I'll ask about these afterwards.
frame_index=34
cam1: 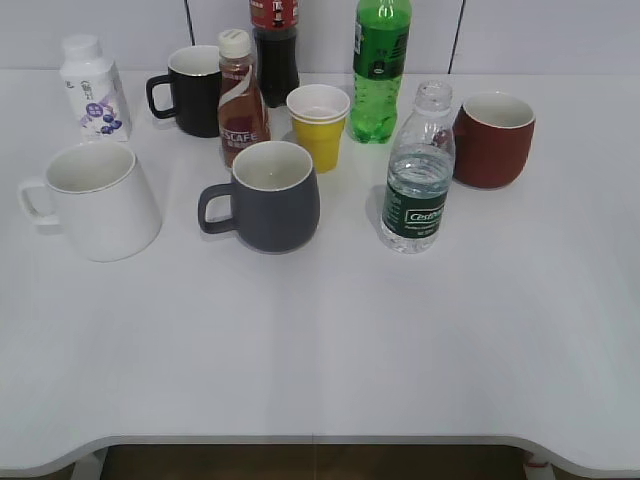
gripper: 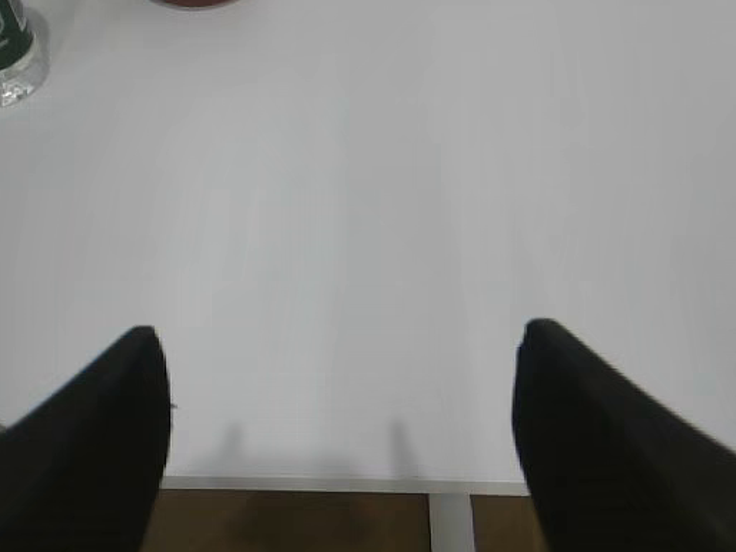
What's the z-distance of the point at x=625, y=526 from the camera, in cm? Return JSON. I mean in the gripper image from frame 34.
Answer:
{"result_cm": 8.3}
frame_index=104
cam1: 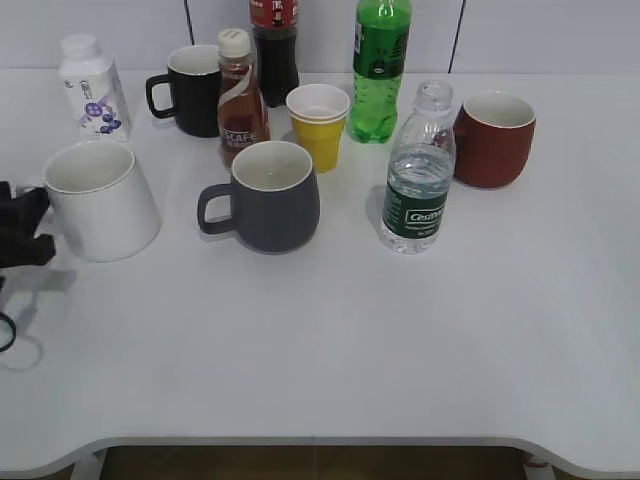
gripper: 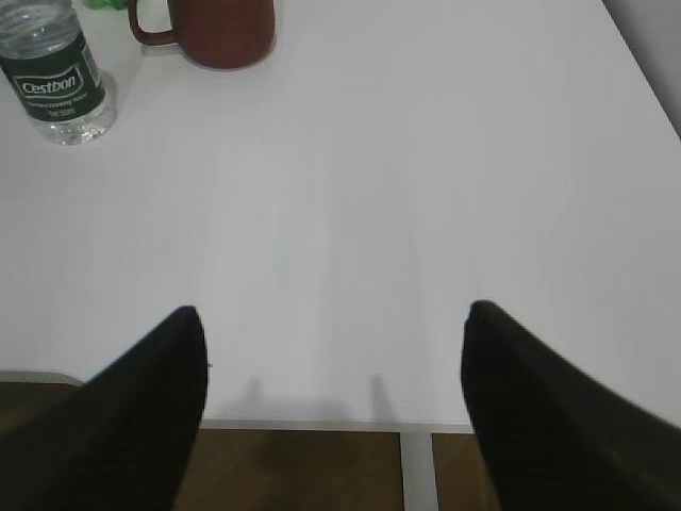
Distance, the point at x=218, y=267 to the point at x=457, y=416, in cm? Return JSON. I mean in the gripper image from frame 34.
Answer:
{"result_cm": 12.8}
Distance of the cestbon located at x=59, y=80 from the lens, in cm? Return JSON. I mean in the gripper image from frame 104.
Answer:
{"result_cm": 33.3}
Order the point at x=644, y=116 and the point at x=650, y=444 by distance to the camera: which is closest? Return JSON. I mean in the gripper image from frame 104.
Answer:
{"result": "point at x=650, y=444"}
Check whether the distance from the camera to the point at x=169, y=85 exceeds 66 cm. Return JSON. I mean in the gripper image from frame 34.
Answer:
{"result": false}
